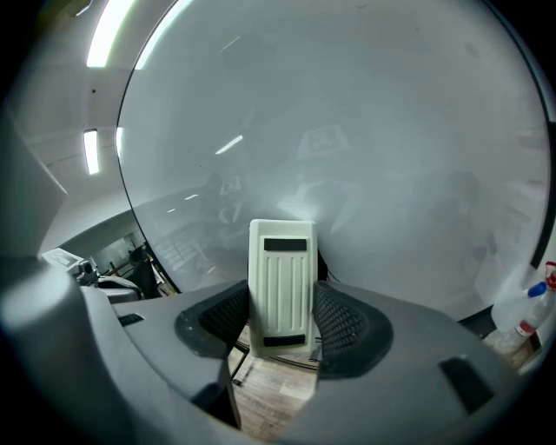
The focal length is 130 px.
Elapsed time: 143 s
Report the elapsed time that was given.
143 s
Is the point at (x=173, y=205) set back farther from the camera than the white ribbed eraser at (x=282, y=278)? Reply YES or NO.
YES
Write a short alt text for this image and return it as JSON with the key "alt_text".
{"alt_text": "Fisheye view of a gripper with a white ribbed object between its fingers, in front of a large glossy board"}
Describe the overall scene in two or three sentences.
A wide-angle wrist view shows two grey gripper fingers with black textured pads on either side of a white, ribbed object with dark strips at its ends. Behind it is a large, glossy, pale board reflecting the lights. A room with ceiling lights is visible on the left, and bottles with blue and red tops stand at the right edge.
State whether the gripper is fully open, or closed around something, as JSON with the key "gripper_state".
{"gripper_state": "closed around something"}
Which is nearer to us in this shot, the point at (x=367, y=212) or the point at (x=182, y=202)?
point at (x=367, y=212)
